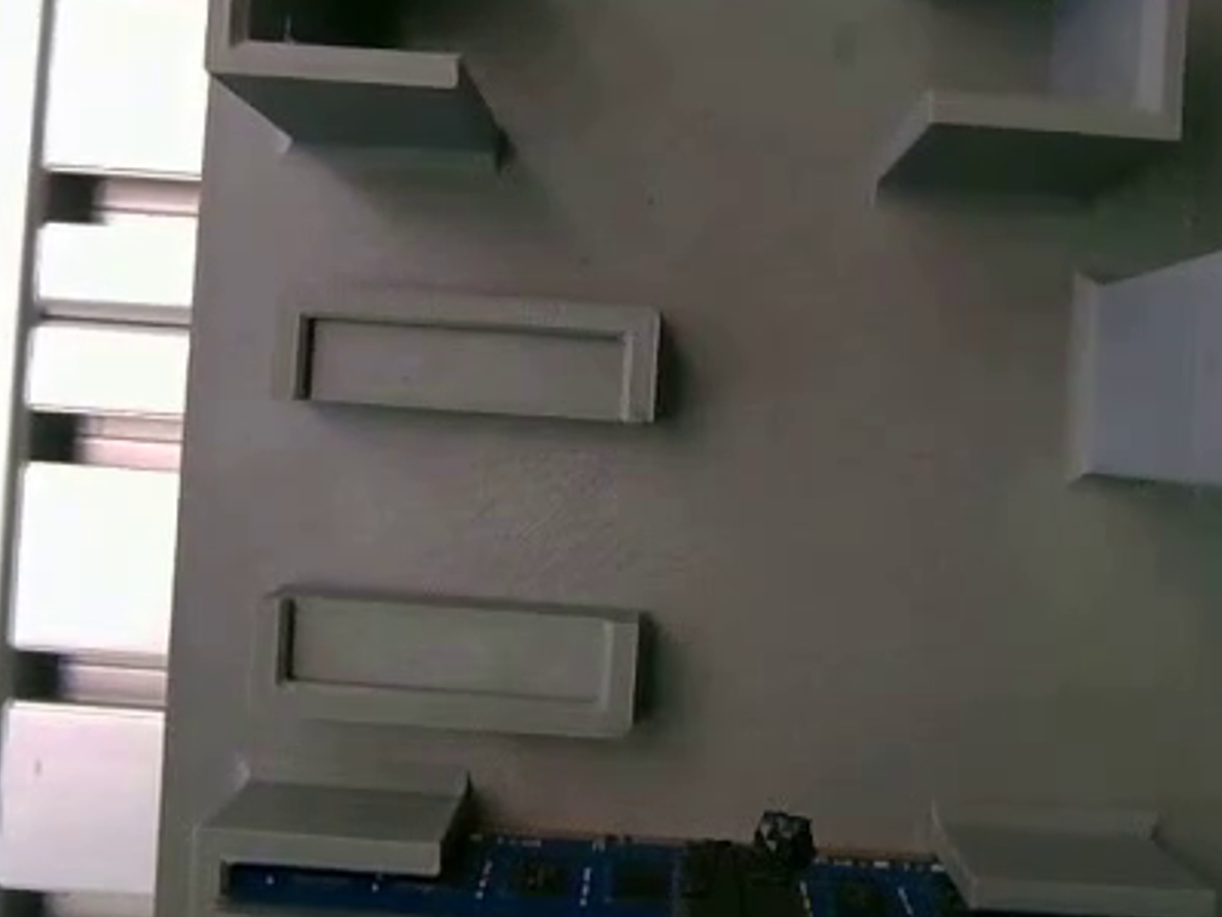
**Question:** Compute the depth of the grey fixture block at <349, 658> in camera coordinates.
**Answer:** 18.4 cm

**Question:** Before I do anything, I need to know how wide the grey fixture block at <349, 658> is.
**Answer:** 1.9 cm

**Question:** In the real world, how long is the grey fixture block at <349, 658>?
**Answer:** 5.6 cm

